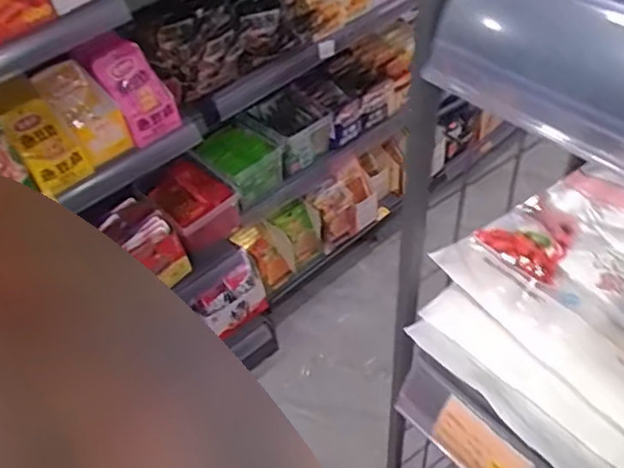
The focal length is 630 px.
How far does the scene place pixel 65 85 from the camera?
1.098 meters

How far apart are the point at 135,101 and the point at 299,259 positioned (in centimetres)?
76.9

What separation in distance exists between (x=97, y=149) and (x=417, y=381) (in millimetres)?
857

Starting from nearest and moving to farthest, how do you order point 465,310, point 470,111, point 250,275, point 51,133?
point 465,310
point 51,133
point 250,275
point 470,111

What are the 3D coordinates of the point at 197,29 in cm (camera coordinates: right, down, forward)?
(-20.8, -37.2, 114.9)

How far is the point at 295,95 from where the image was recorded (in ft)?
5.387

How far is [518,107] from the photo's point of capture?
0.177 meters

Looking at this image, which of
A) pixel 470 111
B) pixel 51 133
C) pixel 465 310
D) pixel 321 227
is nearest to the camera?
pixel 465 310

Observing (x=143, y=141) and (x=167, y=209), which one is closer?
(x=143, y=141)

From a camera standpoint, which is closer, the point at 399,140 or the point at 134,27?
the point at 134,27

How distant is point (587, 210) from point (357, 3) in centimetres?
113.7

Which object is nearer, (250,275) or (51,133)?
(51,133)

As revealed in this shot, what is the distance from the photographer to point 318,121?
1535mm

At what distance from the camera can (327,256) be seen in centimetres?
181.6

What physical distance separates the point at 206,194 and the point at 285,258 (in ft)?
1.210

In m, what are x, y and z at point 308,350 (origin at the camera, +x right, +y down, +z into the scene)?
(-0.010, 0.311, 1.694)

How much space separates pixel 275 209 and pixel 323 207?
0.162 m

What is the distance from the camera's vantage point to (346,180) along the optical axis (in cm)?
175.6

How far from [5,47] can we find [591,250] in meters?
0.831

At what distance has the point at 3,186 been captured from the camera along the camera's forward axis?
1.004 m

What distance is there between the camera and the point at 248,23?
1.222 meters

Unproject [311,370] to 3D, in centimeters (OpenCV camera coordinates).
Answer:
(-0.1, 36.4, 168.3)

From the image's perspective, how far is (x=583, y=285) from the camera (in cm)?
35.0
